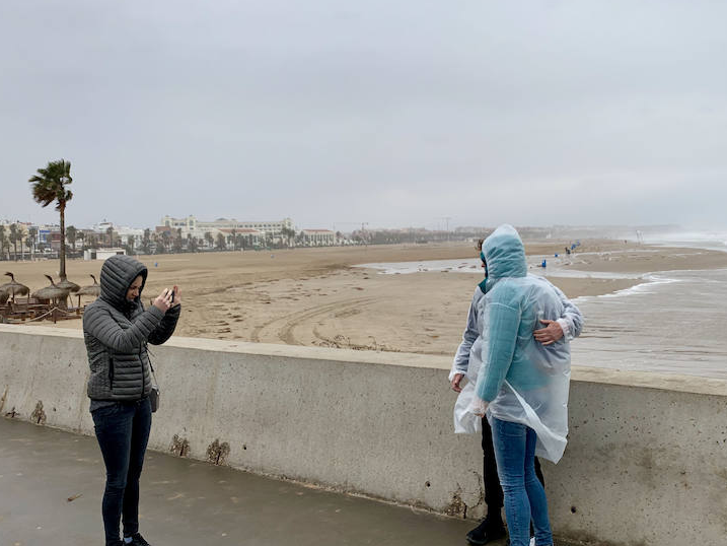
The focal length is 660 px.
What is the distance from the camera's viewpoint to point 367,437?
4381 millimetres

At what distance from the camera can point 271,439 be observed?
484 cm

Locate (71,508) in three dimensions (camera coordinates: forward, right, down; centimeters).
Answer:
(432, -189, 153)

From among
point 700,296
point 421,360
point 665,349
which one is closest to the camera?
point 421,360

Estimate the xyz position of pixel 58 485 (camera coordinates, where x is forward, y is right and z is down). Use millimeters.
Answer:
(4733, -2158, 1506)

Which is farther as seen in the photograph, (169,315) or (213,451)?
(213,451)

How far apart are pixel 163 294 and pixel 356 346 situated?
11717 mm

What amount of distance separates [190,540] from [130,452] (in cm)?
67

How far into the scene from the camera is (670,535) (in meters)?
3.28

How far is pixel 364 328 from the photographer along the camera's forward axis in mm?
18028

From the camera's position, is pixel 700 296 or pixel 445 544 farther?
pixel 700 296

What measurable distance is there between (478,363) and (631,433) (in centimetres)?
92

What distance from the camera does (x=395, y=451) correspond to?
4.25 meters

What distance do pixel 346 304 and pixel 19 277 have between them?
106 ft

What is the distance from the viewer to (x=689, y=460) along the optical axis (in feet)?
10.7

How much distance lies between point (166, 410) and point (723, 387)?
408 centimetres

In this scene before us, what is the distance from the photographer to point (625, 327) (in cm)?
1587

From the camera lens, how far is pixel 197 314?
866 inches

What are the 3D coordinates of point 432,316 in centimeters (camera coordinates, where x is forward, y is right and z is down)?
(2009, 213, 133)

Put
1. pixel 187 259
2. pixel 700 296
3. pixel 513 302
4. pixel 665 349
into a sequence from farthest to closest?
pixel 187 259 > pixel 700 296 > pixel 665 349 > pixel 513 302

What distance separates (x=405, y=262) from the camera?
5763 centimetres

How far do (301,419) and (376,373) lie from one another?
74cm

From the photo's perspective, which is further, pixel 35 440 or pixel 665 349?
pixel 665 349
